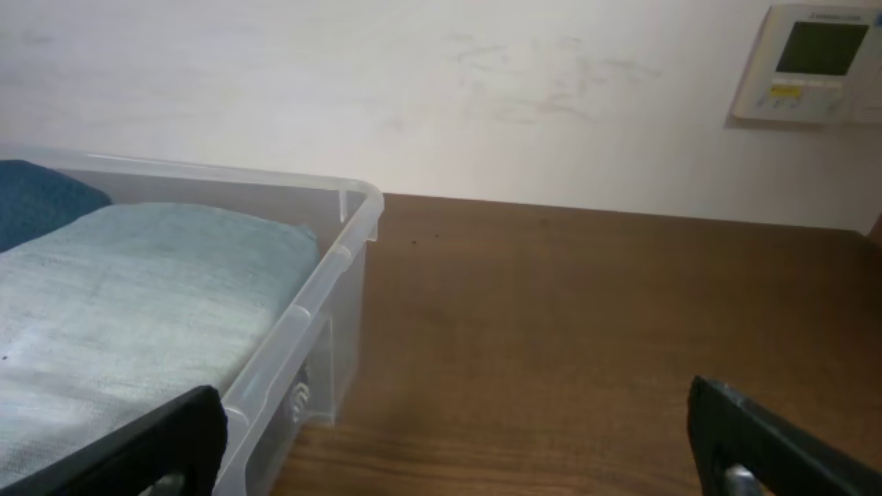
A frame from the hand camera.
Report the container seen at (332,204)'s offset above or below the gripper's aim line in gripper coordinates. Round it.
You'd move 3 cm down.
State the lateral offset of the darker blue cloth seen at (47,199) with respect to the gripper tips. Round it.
25 cm to the left, more or less.
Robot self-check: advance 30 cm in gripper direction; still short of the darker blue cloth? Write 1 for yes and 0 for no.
0
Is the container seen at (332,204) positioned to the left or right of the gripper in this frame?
From what I can see, left.
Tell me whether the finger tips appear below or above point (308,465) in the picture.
In the picture, the finger tips are above point (308,465).
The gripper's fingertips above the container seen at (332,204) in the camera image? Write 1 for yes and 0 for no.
0.
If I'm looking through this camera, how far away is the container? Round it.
Approximately 31 cm.
